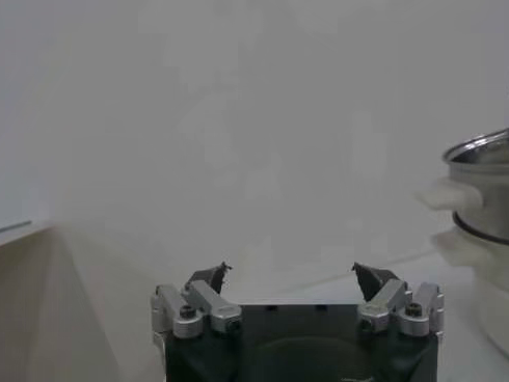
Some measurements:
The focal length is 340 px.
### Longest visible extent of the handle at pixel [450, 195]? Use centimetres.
6.7

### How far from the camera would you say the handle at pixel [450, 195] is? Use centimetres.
34.3

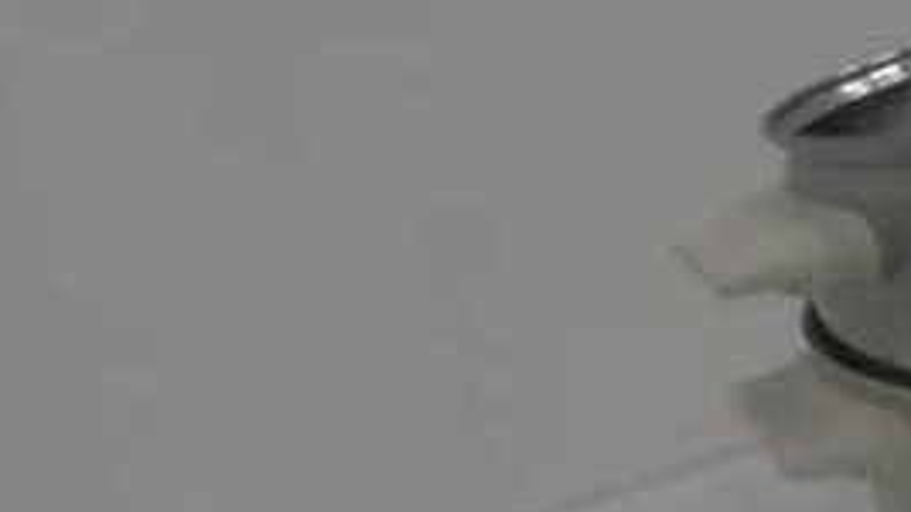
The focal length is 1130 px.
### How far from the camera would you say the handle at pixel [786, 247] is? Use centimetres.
33.9

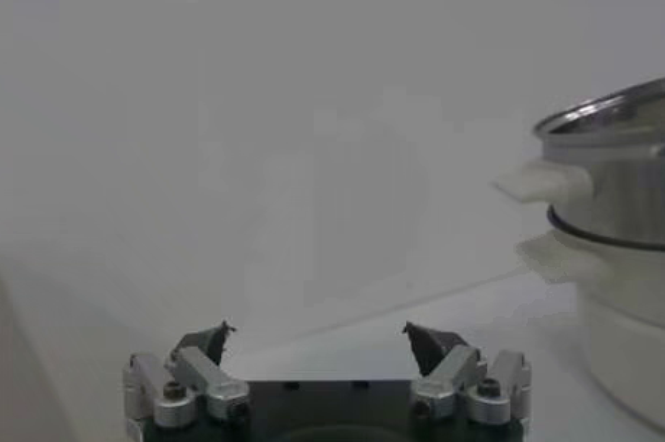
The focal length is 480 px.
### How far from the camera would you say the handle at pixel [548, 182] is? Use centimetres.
32.9

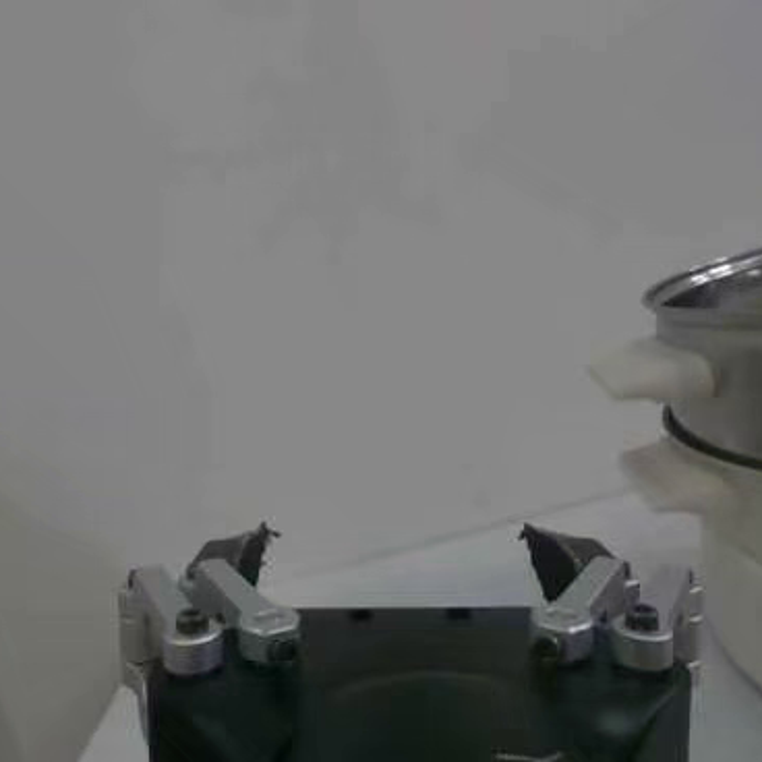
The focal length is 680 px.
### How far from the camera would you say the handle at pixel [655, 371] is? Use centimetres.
34.4

